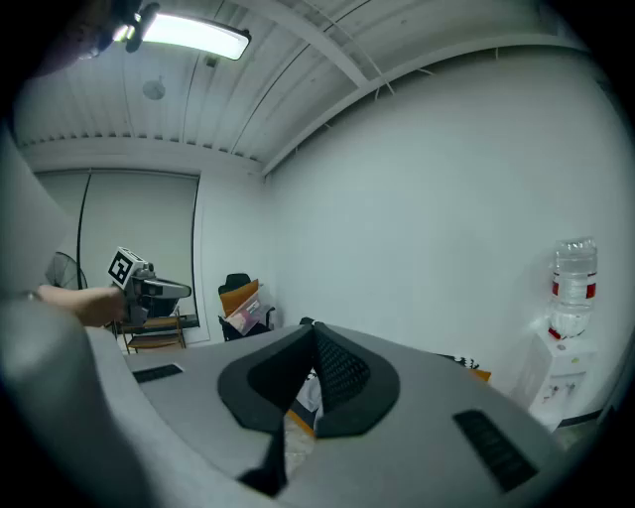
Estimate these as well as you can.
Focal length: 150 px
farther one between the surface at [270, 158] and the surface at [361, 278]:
the surface at [270, 158]
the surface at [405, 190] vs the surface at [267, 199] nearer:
the surface at [405, 190]
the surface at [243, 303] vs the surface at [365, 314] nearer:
the surface at [365, 314]
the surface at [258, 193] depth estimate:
2.32 metres
